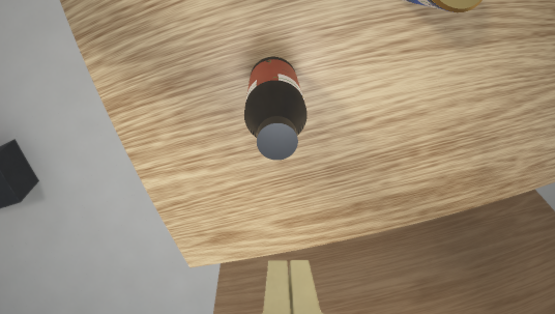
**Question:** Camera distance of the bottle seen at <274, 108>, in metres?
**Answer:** 0.256m.

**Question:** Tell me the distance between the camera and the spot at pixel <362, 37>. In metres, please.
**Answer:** 0.363m.

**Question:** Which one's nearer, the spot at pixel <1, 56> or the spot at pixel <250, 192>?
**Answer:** The spot at pixel <250, 192>.

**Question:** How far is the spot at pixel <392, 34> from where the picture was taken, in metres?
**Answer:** 0.361m.

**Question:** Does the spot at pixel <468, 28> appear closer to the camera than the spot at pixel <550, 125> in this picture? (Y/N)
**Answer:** Y.

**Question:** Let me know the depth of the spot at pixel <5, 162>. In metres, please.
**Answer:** 1.242m.

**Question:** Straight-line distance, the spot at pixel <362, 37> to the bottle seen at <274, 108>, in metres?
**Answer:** 0.178m.

